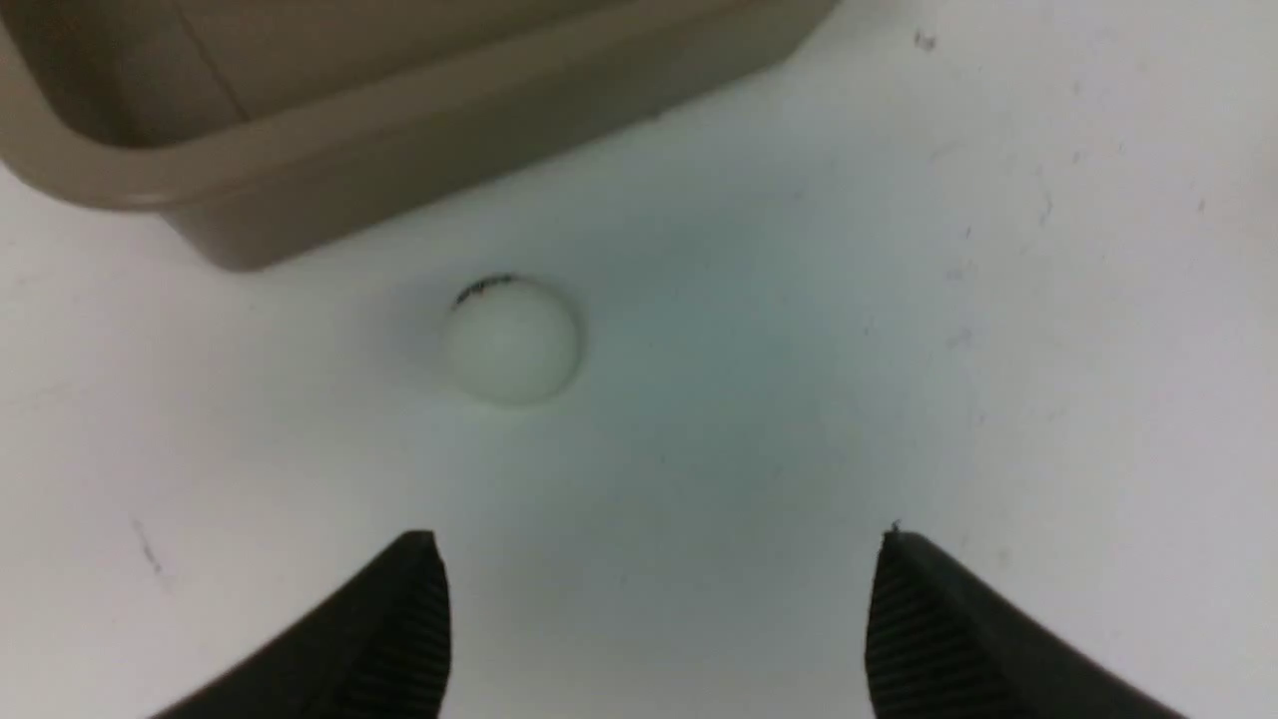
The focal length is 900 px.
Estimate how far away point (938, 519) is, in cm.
29.5
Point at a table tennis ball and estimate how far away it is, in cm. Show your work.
Location: (512, 336)
Endpoints: (447, 320), (579, 364)
Apparent size = √((579 − 447)² + (364 − 320)²) = 139 px
Actual size ≈ 4.4 cm
Distance from the camera = focal length × actual size / apparent size = 900 × 4.4 / 139 = 28.5 cm
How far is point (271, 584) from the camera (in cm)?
23.8
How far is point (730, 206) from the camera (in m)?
0.338
